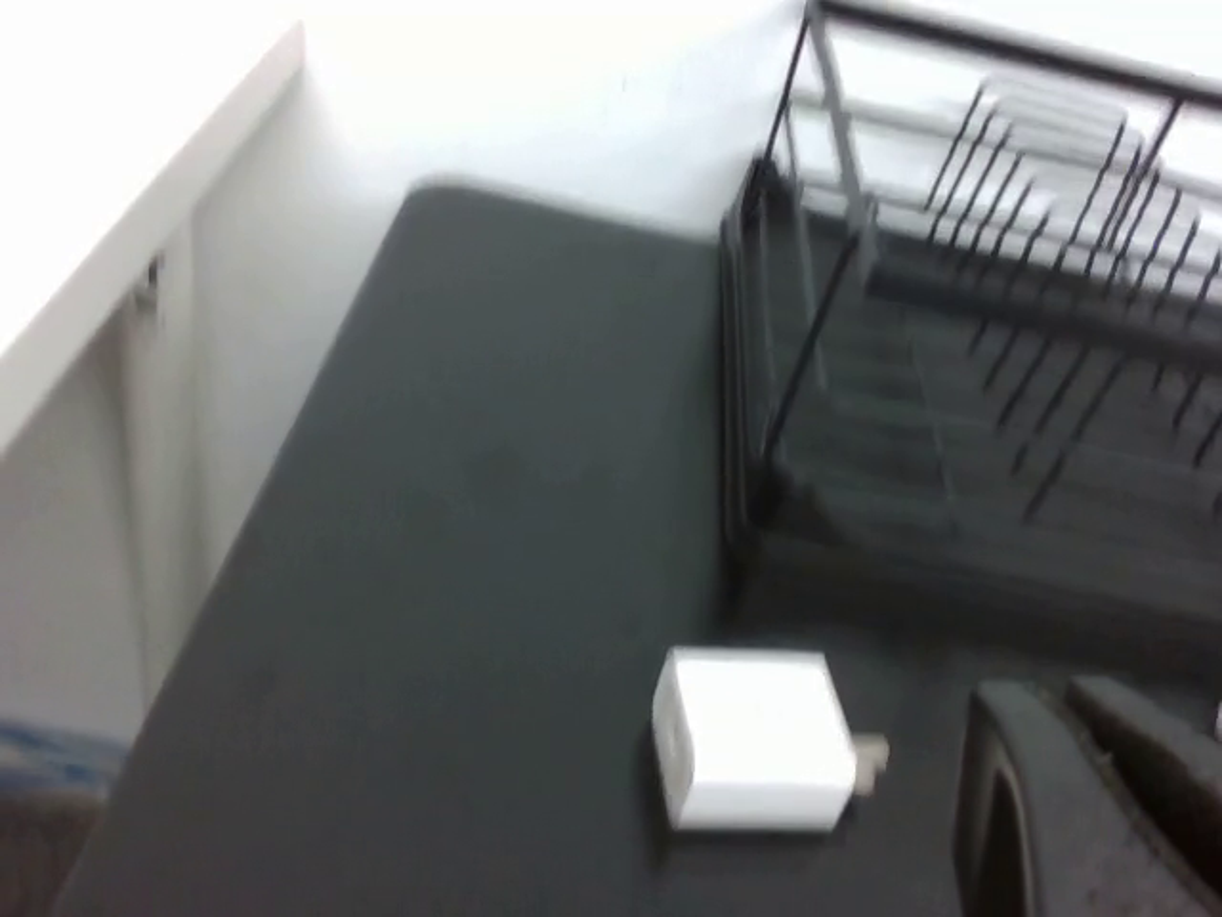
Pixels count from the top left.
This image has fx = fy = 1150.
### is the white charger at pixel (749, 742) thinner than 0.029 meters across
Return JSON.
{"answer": false}

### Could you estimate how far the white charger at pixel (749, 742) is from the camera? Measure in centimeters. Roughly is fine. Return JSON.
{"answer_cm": 35}

